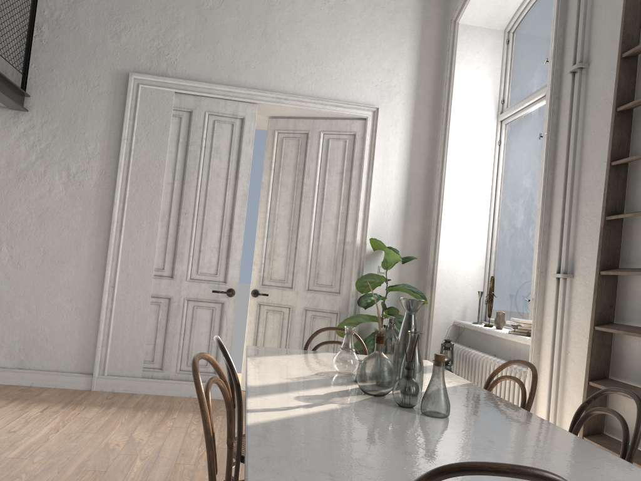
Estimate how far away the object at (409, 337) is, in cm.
249.9
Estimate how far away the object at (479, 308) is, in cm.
496.7
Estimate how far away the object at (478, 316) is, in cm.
484.4
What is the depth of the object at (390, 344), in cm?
238.5
